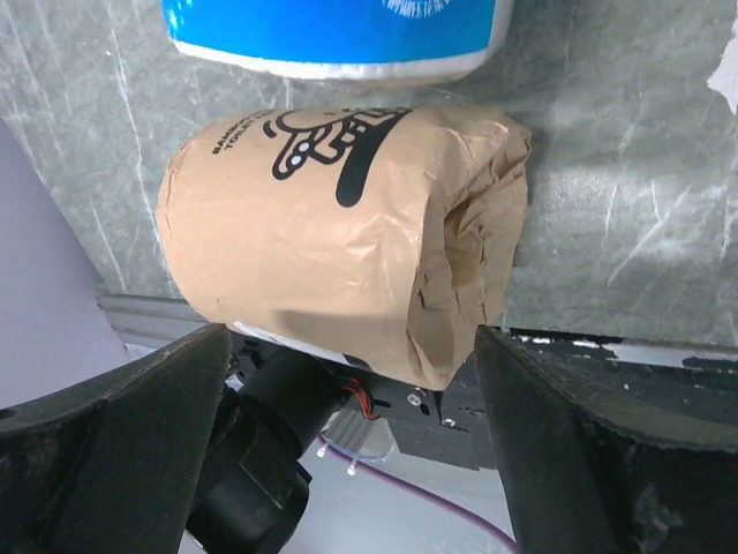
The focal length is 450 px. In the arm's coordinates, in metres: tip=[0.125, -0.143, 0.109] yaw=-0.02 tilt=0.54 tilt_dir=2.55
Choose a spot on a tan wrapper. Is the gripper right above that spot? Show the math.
Tan wrapper: pixel (354, 233)
Spot straight below the gripper: (464, 216)
Offset right in the picture ≈ -0.008 m
Offset up in the picture ≈ 0.034 m (measured in the arm's xy plane; from this camera angle, the point appears below the landing spot)
Picture right, in the arm's axes = (cos(yaw), sin(yaw)) = (cos(-0.02), sin(-0.02)) = (1.000, -0.020)
Picture up, in the arm's axes = (-sin(yaw), cos(yaw)) = (0.020, 1.000)
Move = offset right × picture right + offset up × picture up = -0.008 × (1.000, -0.020) + 0.034 × (0.020, 1.000) = (-0.007, 0.034) m
Goal = tip + move = (0.125, -0.143) + (-0.007, 0.034) = (0.118, -0.109) m
Length of the move = √((-0.007)² + 0.034²) = 0.035 m
Lined up (within 0.02 m)? 0.035 ≥ 0.02, so no
